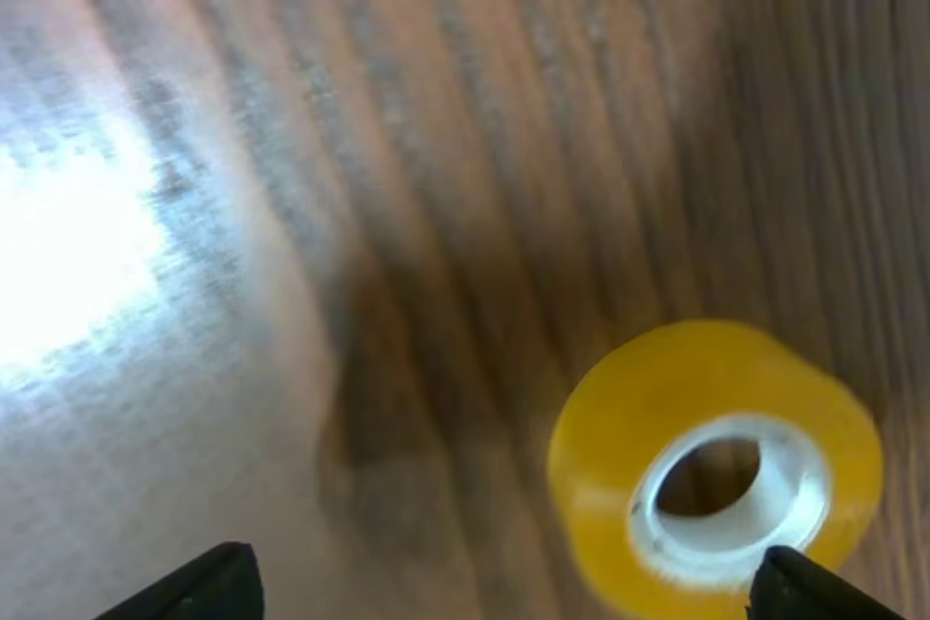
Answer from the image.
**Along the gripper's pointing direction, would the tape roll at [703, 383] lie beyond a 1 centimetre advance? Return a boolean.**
true

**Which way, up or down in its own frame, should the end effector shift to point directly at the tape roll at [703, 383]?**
up

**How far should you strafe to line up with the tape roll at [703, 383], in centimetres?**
right by 3.5 centimetres

